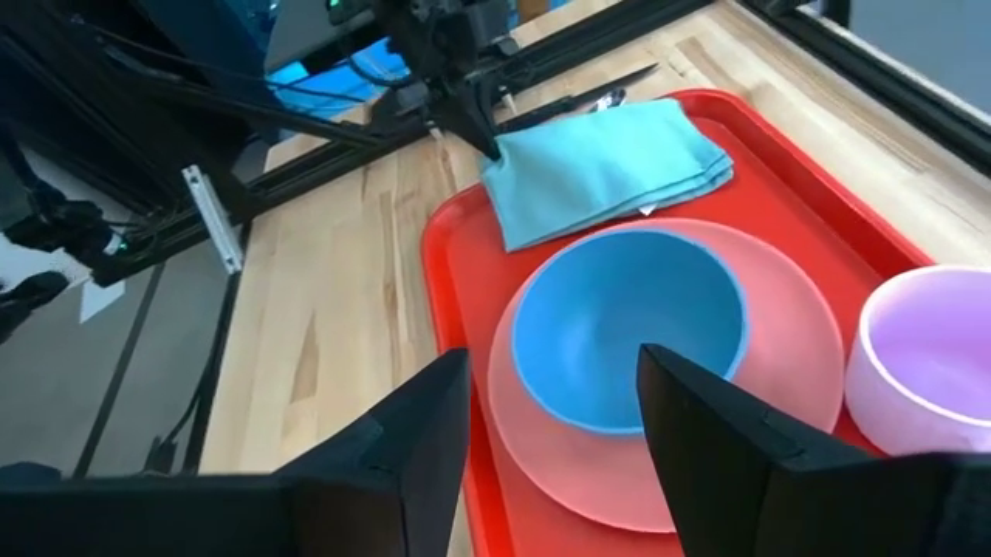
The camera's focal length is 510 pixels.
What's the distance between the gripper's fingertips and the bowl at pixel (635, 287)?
28.5 cm from the fingertips.
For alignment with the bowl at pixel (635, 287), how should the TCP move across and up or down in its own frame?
It's 8.8 cm to the right and 8.3 cm down in the gripper's frame.
